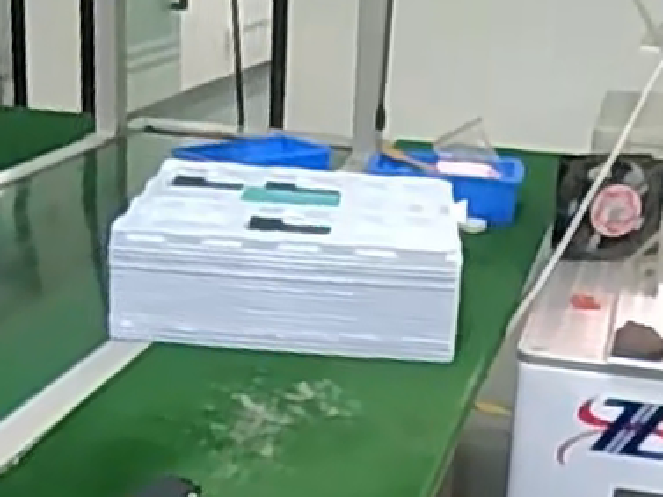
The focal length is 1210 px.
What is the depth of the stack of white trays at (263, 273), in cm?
124.6
